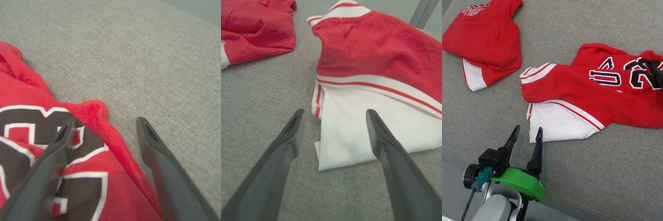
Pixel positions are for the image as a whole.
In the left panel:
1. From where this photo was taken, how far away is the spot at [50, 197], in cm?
6.5
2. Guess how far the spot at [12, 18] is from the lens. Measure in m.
0.190
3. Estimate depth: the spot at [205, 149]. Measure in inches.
4.2
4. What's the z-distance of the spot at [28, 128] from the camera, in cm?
9.1
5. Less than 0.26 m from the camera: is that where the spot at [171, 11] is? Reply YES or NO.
YES.
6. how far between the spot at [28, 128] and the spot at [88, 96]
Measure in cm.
5.4
